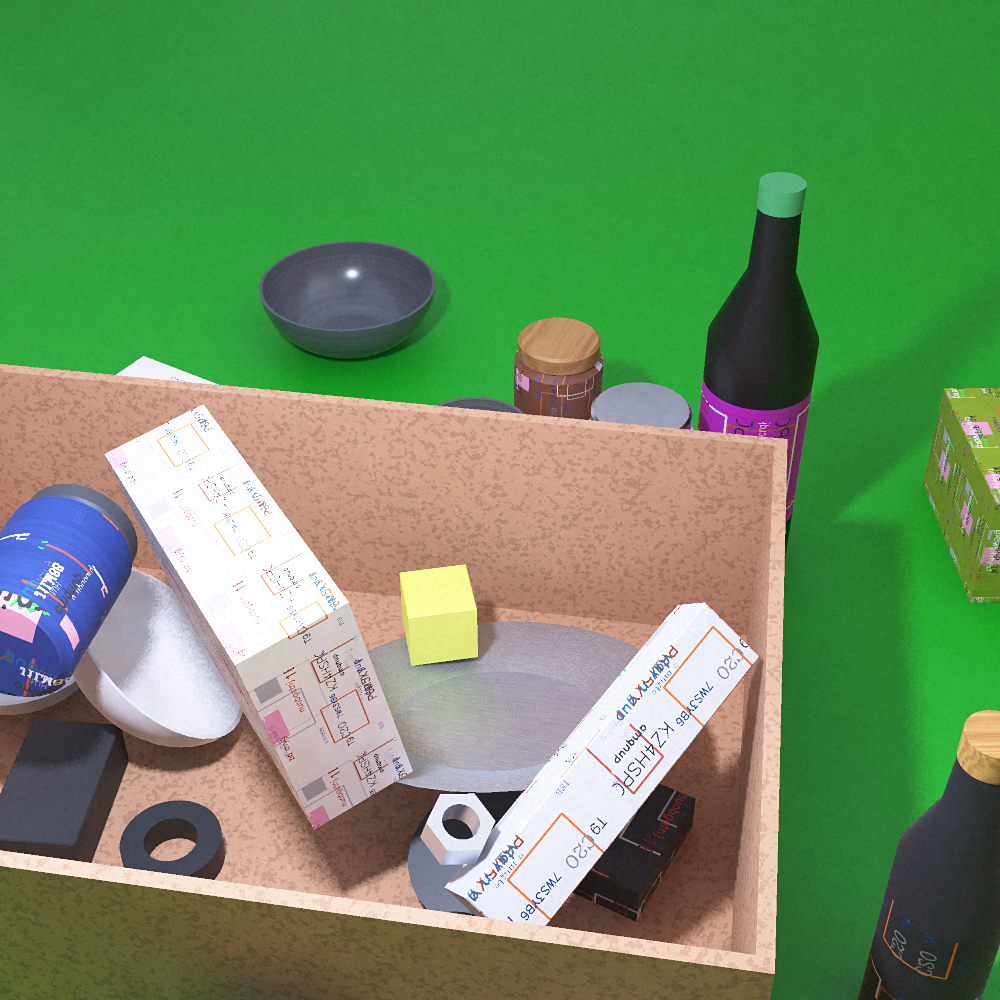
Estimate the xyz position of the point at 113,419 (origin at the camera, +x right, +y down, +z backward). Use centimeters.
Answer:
(-26.6, -5.5, -103.4)

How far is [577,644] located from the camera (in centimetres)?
101.1

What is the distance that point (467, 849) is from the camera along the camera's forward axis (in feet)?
2.534

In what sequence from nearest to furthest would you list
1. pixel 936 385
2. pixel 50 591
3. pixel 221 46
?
pixel 50 591, pixel 936 385, pixel 221 46

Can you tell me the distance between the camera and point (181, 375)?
3.810 ft

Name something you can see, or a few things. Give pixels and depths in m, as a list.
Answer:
- box (264, 614): 0.749 m

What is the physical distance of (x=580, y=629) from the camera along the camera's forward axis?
40.32 inches

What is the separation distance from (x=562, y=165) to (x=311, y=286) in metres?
0.387

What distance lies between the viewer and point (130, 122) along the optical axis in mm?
1734

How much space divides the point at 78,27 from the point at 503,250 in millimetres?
808

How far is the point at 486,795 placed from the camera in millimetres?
904

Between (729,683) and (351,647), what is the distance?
0.685 ft

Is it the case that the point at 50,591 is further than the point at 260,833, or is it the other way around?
the point at 260,833

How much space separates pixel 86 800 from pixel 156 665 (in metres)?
0.135

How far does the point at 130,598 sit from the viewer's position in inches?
39.80

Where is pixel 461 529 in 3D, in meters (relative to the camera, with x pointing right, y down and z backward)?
(-0.027, 0.021, -1.045)

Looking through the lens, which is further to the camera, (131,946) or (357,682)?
(357,682)

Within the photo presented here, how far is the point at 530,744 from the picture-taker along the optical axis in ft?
2.979
